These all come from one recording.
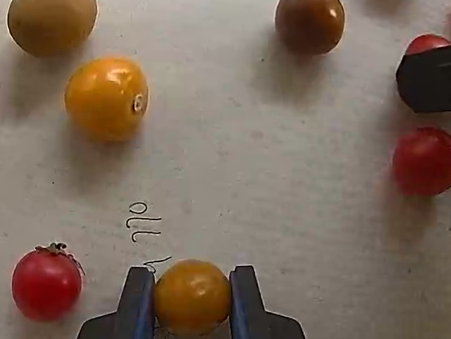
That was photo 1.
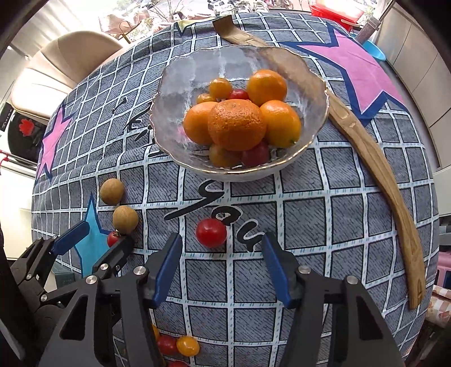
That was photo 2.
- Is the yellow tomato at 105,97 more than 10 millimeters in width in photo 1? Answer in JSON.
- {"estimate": true}
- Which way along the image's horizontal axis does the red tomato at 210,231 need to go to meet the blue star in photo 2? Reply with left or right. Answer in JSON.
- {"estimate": "left"}
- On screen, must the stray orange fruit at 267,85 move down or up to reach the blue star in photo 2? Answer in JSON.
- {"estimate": "down"}
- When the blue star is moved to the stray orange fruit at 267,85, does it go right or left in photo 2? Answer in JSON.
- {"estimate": "right"}
